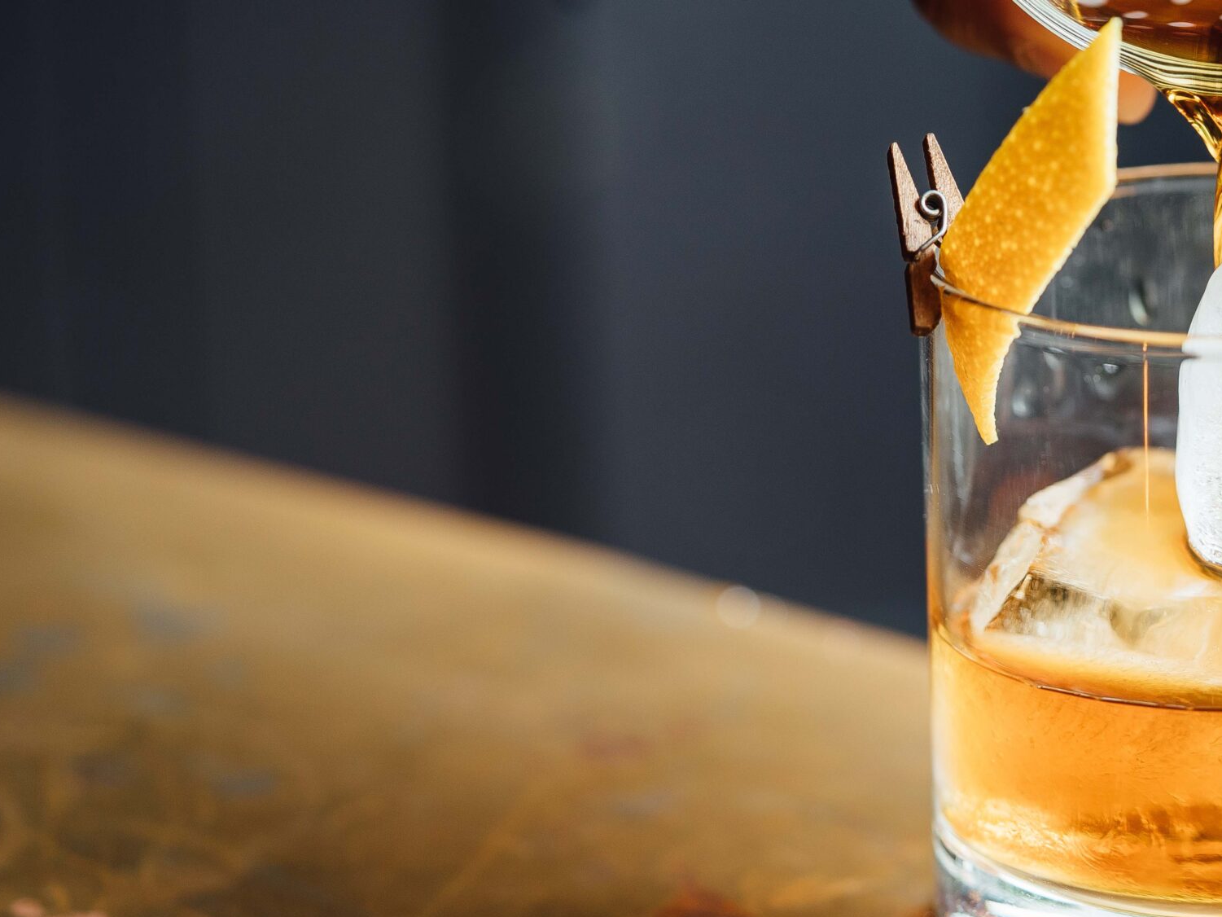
### From where this photo was taken, how far away is the miniature clothespin clip? Reply in plain English.
About 39.0 cm from the camera.

### What's the camera's distance to the citrus peel garnish? Reply in plain English.
37.2 cm from the camera.

### Range to the large ice cube @ [1143, 598]? Reply in plain English.
Approximately 38.1 cm.

### Is it the spot at [998, 515] or the spot at [270, 821] that's closer to the camera? Reply in plain English.
The spot at [998, 515], I think.

### What's the camera's distance to the spot at [980, 396]? Reply in plain English.
About 38.2 cm from the camera.

### So how far away from us is the spot at [1088, 285] in this picture? Reply in plain English.
I'd say 42.2 cm.

